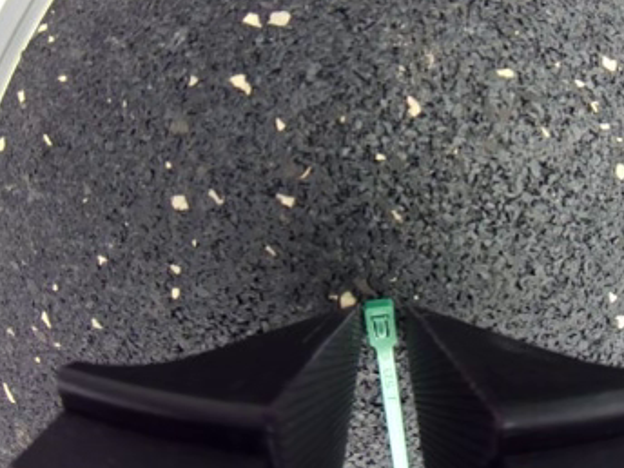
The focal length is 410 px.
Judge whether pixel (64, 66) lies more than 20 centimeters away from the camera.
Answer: no
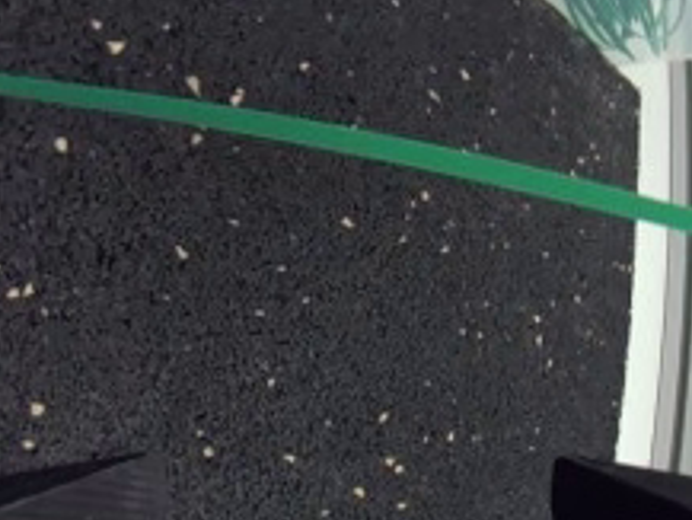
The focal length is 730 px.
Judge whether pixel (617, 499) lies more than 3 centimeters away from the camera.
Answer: yes
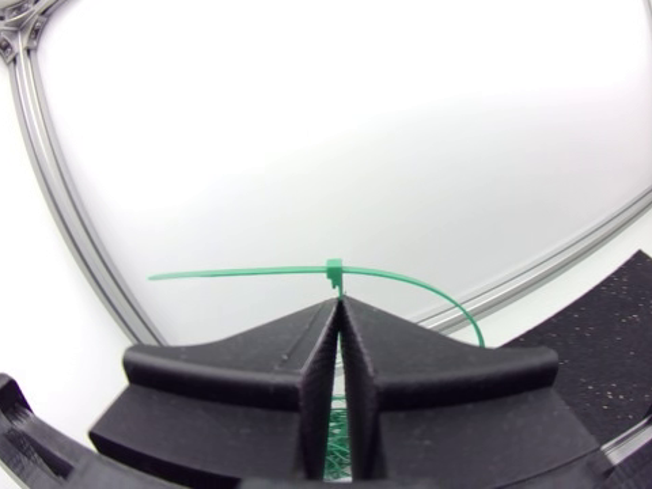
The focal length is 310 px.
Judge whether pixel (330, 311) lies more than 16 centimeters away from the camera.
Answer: no
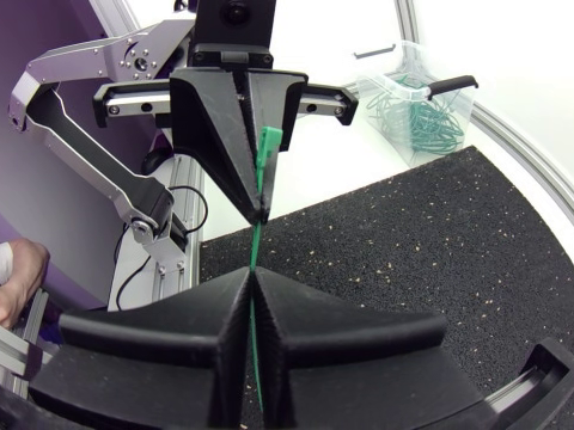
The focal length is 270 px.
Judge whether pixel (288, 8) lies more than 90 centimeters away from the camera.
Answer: no
